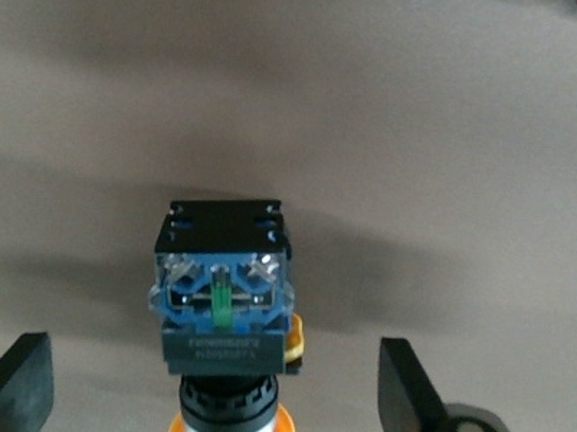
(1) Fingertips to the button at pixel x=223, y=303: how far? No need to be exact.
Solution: approx. 3cm
